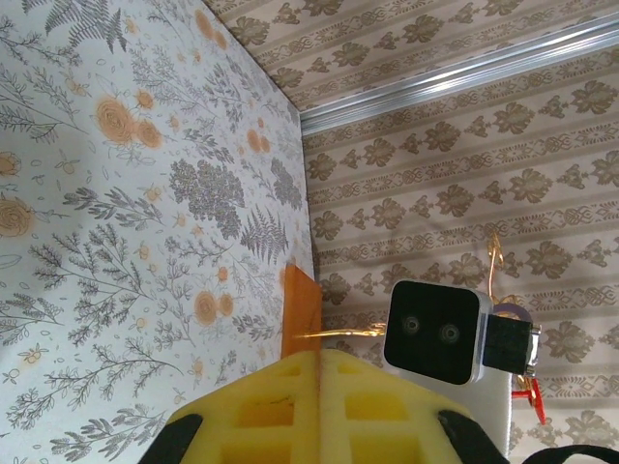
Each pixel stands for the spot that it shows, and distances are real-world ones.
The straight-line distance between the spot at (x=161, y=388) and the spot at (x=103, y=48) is 33.3 cm.
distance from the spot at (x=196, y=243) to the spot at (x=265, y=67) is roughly 43.7 cm
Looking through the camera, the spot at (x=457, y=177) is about 75.1 cm away.
